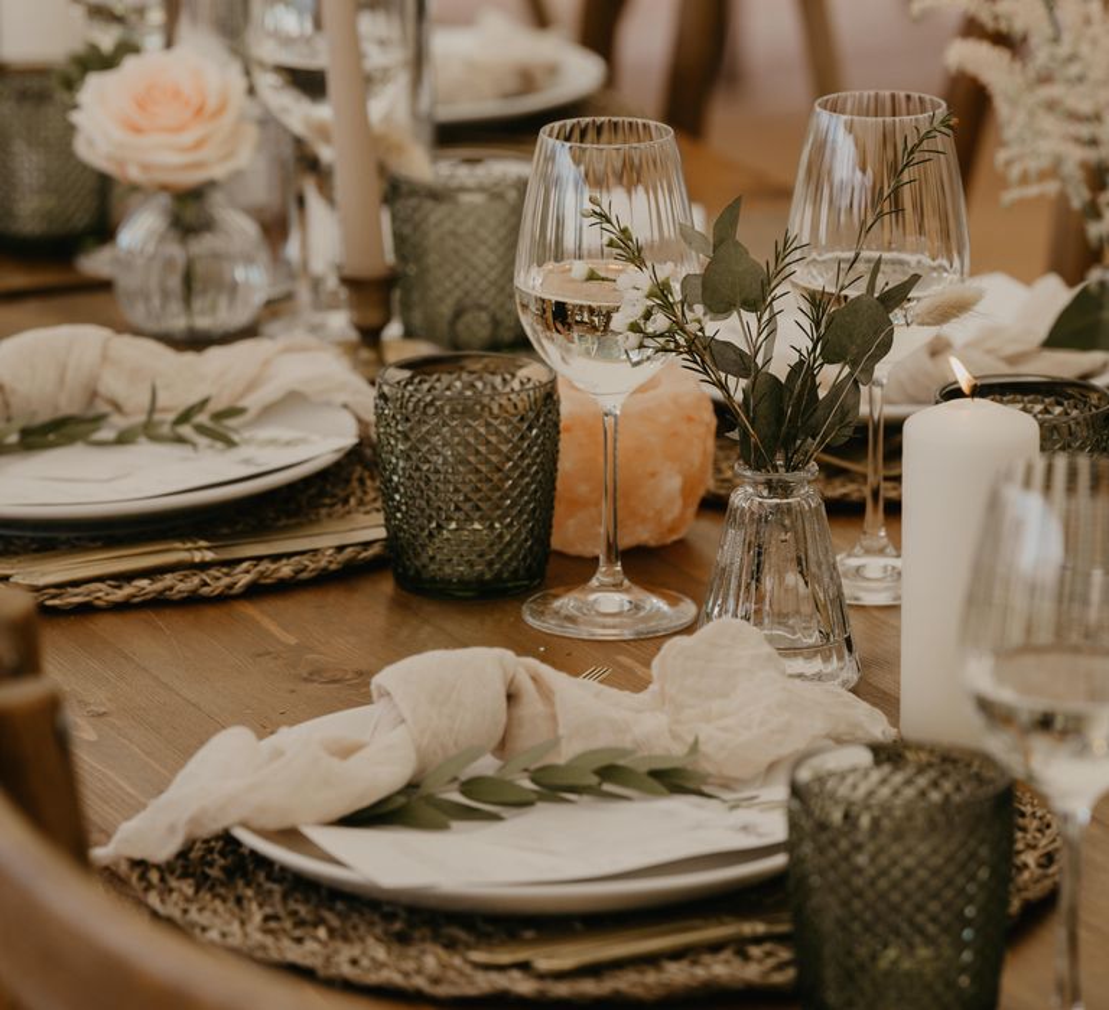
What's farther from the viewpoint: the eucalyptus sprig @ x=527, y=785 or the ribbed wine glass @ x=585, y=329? It would be the ribbed wine glass.
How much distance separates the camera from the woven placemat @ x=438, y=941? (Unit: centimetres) I'd say 106.8 cm.
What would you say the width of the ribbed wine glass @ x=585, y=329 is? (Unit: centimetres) Something like 8.6 cm.
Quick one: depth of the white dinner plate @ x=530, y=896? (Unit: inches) The camera is 41.8 in from the white dinner plate @ x=530, y=896.
